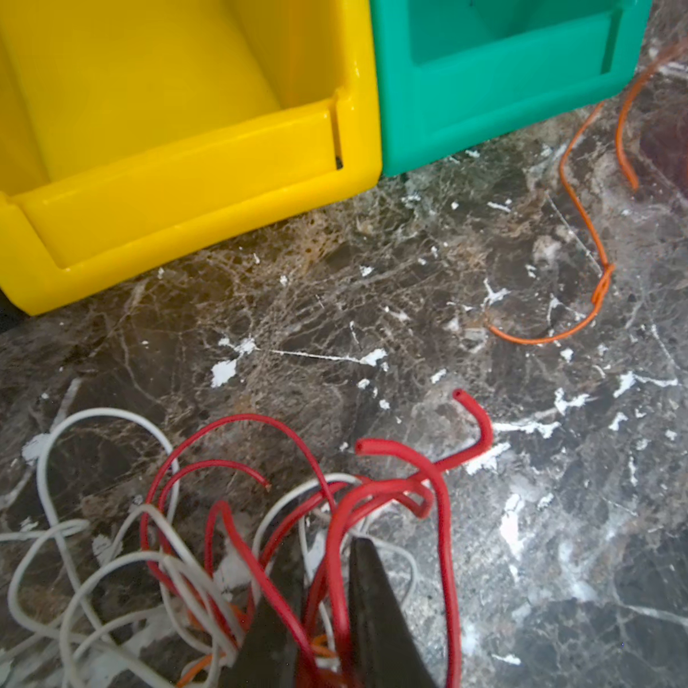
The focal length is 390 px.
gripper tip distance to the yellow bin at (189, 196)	101 millimeters.
